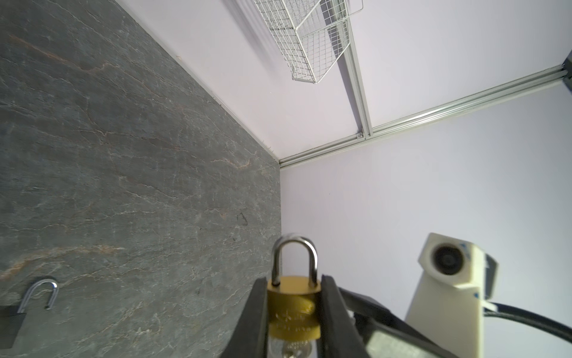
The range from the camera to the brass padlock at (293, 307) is 76mm.
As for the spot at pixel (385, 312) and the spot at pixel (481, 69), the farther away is the spot at pixel (481, 69).
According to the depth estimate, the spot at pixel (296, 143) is 847mm from the camera.
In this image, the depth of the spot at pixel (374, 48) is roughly 515mm.
